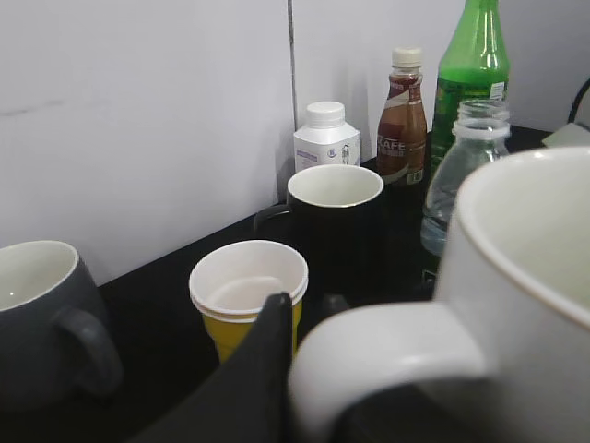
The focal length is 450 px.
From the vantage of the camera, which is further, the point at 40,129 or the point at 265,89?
the point at 265,89

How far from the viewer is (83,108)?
33.4 centimetres

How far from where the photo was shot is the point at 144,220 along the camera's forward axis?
395 millimetres

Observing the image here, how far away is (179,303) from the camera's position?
1.164ft

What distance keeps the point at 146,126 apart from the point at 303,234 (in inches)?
6.23

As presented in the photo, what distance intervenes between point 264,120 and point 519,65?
1.389ft

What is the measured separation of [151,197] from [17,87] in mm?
130

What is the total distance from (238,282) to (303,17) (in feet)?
0.941

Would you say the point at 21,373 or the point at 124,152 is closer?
the point at 21,373

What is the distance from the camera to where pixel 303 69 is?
0.466m

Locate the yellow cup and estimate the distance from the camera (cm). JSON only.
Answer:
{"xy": [247, 296], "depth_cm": 27.3}

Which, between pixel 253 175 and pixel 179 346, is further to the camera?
pixel 253 175

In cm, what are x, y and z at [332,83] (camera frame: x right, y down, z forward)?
(4.1, -13.5, 49.9)

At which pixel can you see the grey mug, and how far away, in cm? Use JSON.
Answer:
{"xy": [41, 318], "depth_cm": 25.6}

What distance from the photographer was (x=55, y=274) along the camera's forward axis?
307 millimetres

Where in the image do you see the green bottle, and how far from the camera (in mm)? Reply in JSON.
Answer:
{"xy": [471, 69], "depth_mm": 358}

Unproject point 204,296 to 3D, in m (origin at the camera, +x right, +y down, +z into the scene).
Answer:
(-0.053, 0.052, 0.264)

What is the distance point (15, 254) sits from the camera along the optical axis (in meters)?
0.315

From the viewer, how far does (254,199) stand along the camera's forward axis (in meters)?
0.472

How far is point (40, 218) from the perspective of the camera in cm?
33.7
